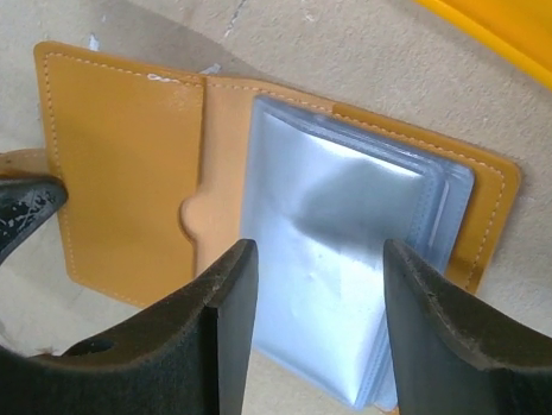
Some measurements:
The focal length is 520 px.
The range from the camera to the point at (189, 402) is 77 mm.
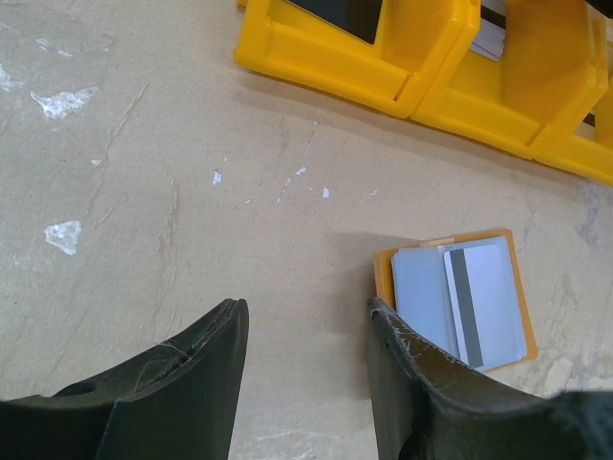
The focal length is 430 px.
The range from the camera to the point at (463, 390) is 71 mm.
